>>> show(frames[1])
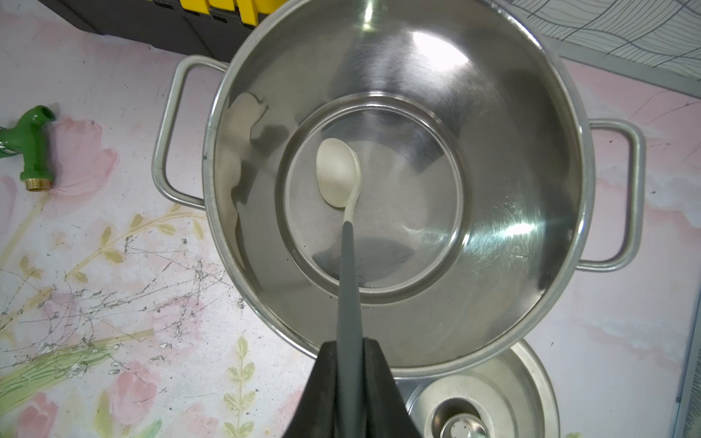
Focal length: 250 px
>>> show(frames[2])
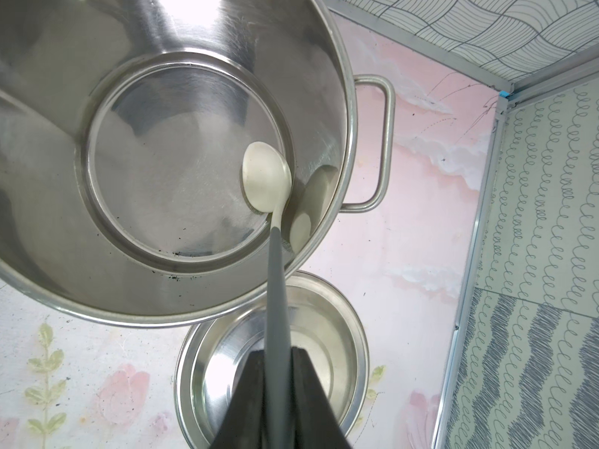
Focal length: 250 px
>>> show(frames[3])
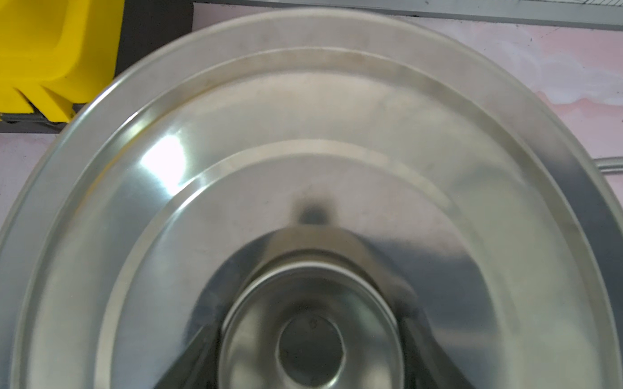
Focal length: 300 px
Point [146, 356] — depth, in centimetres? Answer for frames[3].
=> 11.5 centimeters
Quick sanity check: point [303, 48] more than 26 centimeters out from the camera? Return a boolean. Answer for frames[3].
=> false
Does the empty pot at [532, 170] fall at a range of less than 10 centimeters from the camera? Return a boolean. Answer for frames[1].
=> false
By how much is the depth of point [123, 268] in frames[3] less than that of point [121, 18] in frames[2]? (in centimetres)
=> 9.9 centimeters
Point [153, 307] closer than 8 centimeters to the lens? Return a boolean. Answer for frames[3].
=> false
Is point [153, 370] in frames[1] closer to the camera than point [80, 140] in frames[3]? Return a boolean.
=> false
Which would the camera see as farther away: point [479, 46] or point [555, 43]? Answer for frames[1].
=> point [555, 43]
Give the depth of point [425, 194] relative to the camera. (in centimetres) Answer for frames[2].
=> 41.8 centimeters
